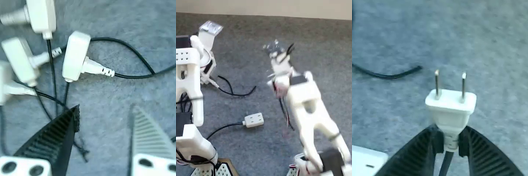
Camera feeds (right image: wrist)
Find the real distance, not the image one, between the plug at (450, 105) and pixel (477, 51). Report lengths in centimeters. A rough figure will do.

11

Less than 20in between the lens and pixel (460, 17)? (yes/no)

yes

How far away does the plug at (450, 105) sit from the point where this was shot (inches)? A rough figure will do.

4

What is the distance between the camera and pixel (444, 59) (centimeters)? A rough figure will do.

20

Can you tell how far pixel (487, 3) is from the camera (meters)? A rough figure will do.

0.20

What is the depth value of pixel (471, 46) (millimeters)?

202

